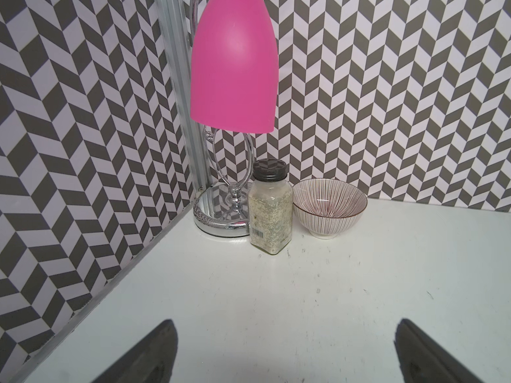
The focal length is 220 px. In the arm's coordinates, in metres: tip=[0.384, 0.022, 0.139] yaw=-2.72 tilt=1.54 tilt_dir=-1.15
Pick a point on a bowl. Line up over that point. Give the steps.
Bowl: pixel (329, 207)
Where the gripper would land: below the image
Error right in the image ≈ 0.083 m
Error up in the image ≈ 0.266 m
Image right, in the arm's axes = (cos(yaw), sin(yaw)) = (cos(-2.72), sin(-2.72)) = (-0.912, -0.409)
Image up, in the arm's axes = (-sin(yaw), cos(yaw)) = (0.409, -0.912)
Move = error right × image right + error up × image up = 0.083 × (-0.912, -0.409) + 0.266 × (0.409, -0.912) = (0.033, -0.277) m
Goal = tip + move = (0.384, 0.022) + (0.033, -0.277) = (0.417, -0.255) m
Length of the move = √(0.033² + (-0.277)²) = 0.279 m
Lined up to begin with (within 0.02 m)? 0.279 ≥ 0.02, so no
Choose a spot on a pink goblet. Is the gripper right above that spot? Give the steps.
Pink goblet: pixel (232, 64)
Where the gripper would land: below the image
Error right in the image ≈ -0.039 m
Error up in the image ≈ 0.148 m
Image right, in the arm's axes = (cos(yaw), sin(yaw)) = (cos(-2.72), sin(-2.72)) = (-0.912, -0.409)
Image up, in the arm's axes = (-sin(yaw), cos(yaw)) = (0.409, -0.912)
Move = error right × image right + error up × image up = -0.039 × (-0.912, -0.409) + 0.148 × (0.409, -0.912) = (0.096, -0.119) m
Goal = tip + move = (0.384, 0.022) + (0.096, -0.119) = (0.480, -0.097) m
Length of the move = √(0.096² + (-0.119)²) = 0.153 m
Lined up (within 0.02 m)? 0.153 ≥ 0.02, so no
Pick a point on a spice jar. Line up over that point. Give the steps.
Spice jar: pixel (270, 211)
Where the gripper would land: below the image
Error right in the image ≈ -0.012 m
Error up in the image ≈ 0.182 m
Image right, in the arm's axes = (cos(yaw), sin(yaw)) = (cos(-2.72), sin(-2.72)) = (-0.912, -0.409)
Image up, in the arm's axes = (-sin(yaw), cos(yaw)) = (0.409, -0.912)
Move = error right × image right + error up × image up = -0.012 × (-0.912, -0.409) + 0.182 × (0.409, -0.912) = (0.085, -0.161) m
Goal = tip + move = (0.384, 0.022) + (0.085, -0.161) = (0.469, -0.139) m
Length of the move = √(0.085² + (-0.161)²) = 0.182 m
Lined up to begin with (within 0.02 m)? 0.182 ≥ 0.02, so no
